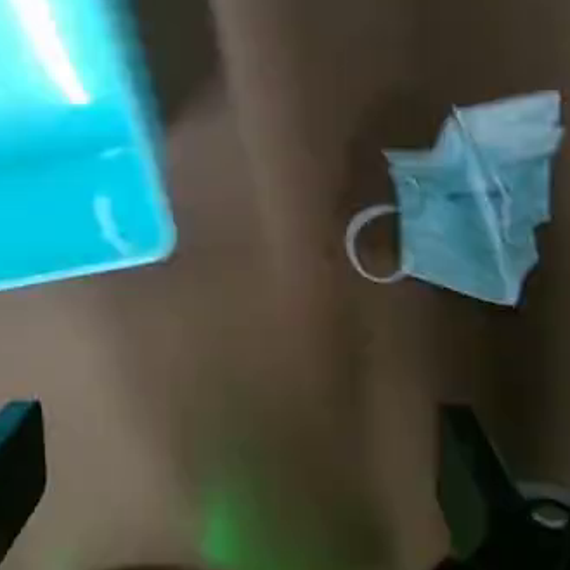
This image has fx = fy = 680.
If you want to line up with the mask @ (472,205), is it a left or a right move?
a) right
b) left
a) right
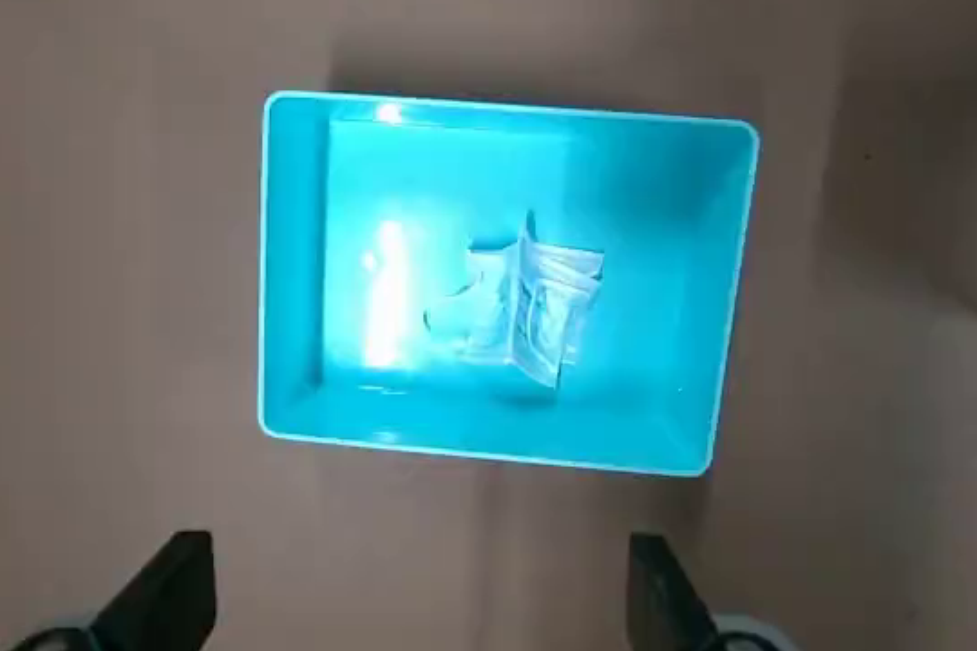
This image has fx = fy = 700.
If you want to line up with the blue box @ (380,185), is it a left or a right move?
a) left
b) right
a) left
